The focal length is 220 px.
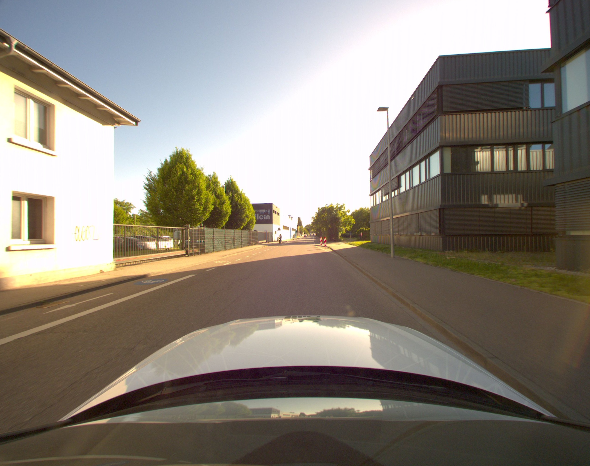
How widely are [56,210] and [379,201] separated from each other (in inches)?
989

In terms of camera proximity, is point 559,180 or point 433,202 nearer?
point 559,180

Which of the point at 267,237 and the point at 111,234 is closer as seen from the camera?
the point at 111,234

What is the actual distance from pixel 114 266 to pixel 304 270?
8.08 metres

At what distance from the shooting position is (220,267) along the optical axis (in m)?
11.1

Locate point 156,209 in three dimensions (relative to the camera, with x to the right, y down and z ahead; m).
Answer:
(-9.83, -1.52, 15.24)

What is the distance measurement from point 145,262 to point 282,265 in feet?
27.4

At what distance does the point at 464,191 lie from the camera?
12.6 metres

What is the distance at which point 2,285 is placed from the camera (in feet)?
19.6

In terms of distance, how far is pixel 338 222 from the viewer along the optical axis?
46.0 m

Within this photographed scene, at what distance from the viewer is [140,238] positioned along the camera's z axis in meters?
11.5

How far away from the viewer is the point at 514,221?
40.5 feet

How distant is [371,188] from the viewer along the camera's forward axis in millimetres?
28741

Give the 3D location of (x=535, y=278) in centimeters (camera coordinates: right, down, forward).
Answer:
(604, 118, 563)

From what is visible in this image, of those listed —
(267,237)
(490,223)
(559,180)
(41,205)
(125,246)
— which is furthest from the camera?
(267,237)

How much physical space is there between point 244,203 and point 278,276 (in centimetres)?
1912

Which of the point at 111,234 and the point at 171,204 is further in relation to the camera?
the point at 171,204

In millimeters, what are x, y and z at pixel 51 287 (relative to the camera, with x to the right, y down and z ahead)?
(-7507, 1665, 6687)

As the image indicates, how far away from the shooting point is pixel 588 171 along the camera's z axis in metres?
5.75

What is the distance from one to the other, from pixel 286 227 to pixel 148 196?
5746 cm

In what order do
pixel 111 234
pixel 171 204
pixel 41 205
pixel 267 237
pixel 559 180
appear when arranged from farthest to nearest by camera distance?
pixel 267 237 → pixel 171 204 → pixel 111 234 → pixel 41 205 → pixel 559 180

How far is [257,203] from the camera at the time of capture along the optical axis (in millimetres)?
47221

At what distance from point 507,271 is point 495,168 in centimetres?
895
